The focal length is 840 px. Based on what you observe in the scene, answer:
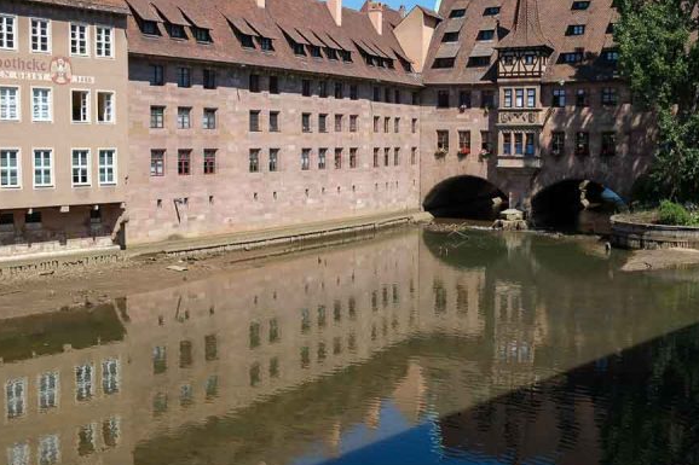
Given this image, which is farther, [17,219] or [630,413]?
[17,219]

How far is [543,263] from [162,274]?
19.5 m

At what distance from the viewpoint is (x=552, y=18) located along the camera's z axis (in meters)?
58.2

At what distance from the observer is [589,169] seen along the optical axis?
54794mm

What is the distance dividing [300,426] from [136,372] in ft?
21.8

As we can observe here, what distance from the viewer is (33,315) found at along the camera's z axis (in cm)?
3077

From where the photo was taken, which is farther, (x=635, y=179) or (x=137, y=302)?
(x=635, y=179)

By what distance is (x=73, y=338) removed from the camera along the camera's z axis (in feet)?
93.8

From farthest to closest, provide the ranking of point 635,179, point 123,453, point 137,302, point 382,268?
point 635,179, point 382,268, point 137,302, point 123,453

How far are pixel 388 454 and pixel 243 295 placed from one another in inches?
672

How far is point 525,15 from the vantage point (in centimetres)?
5510

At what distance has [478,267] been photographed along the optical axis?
1711 inches

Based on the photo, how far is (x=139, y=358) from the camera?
26.8 m

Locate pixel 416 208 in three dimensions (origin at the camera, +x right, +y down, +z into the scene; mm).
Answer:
(5123, -1854, 63781)

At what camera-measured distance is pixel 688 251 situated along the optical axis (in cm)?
4508

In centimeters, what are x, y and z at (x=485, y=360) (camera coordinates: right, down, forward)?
(437, 411, 2697)

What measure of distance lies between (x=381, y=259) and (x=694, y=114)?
759 inches

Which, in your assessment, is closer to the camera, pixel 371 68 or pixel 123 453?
pixel 123 453

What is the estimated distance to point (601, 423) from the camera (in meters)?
21.4

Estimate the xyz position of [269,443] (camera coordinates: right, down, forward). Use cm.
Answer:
(-192, 505, 2023)

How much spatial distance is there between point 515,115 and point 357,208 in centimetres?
1251

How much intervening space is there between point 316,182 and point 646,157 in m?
21.1

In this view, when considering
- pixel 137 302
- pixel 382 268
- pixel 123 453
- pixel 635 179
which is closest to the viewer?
pixel 123 453
